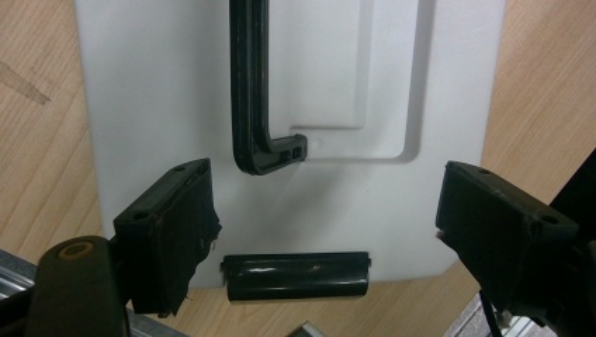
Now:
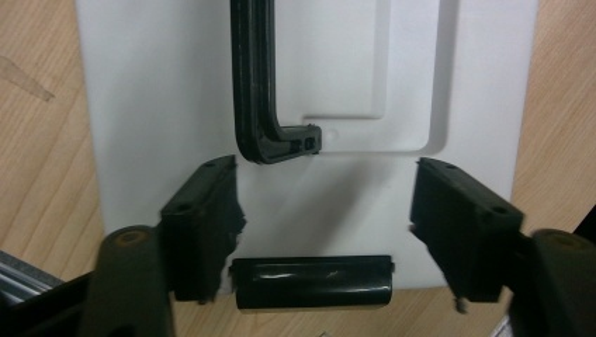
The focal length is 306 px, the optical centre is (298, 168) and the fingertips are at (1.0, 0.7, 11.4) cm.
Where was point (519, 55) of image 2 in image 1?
[484, 75]
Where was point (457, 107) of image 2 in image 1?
[429, 120]
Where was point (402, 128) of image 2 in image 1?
[380, 137]
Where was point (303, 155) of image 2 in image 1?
[290, 164]
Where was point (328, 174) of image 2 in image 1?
[313, 180]
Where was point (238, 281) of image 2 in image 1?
[228, 276]
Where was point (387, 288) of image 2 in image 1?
[364, 281]
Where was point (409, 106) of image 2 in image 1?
[387, 117]
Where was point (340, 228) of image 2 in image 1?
[322, 228]
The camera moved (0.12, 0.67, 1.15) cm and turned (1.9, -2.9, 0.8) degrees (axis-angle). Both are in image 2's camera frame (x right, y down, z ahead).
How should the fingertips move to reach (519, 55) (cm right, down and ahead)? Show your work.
In image 1: (484, 75)
Lens distortion: small
With the camera's turn undone = (484, 75) rotated by (-1.9, 2.9, -0.8) degrees = (503, 80)
Shift in y = 80 - 55 = 25 px
Pixels from centre = 80 - 168 = -88 px
Depth = (focal length * move down - pixels from centre * move ahead) / shift = (306 * 0.67 - (-88) * 1.15) / 25 = (205.02 - (-101.2)) / 25 = 306.22 / 25 = 12.2 cm
Right of the camera = (x - centre x) * depth / focal length = (519 - 298) * 12.2 / 306 = 8.8 cm
Down from the camera = (y - centre y) * depth / focal length = (55 - 168) * 12.2 / 306 = -4.5 cm
From the fingertips = (right, down, depth) - fingertips = (8.8, -4.5, 12.2) - (1.0, 0.7, 11.4) = (7.8, -5.2, 0.8) cm
Would the fingertips close on that exact spot? no
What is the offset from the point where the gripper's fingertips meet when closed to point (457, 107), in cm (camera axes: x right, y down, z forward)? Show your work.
In image 1: (429, 120)
Lens distortion: small
With the camera's turn undone = (429, 120) rotated by (-1.9, 2.9, -0.8) degrees = (446, 127)
Shift in y = 127 - 107 = 20 px
Pixels from centre = 127 - 168 = -41 px
Depth = (focal length * move down - pixels from centre * move ahead) / shift = (306 * 0.67 - (-41) * 1.15) / 20 = (205.02 - (-47.15)) / 20 = 252.17 / 20 = 12.6 cm
Right of the camera = (x - centre x) * depth / focal length = (457 - 298) * 12.6 / 306 = 6.5 cm
Down from the camera = (y - centre y) * depth / focal length = (107 - 168) * 12.6 / 306 = -2.5 cm
From the fingertips = (right, down, depth) - fingertips = (6.5, -2.5, 12.6) - (1.0, 0.7, 11.4) = (5.5, -3.2, 1.2) cm
Would the fingertips close on that exact spot? no
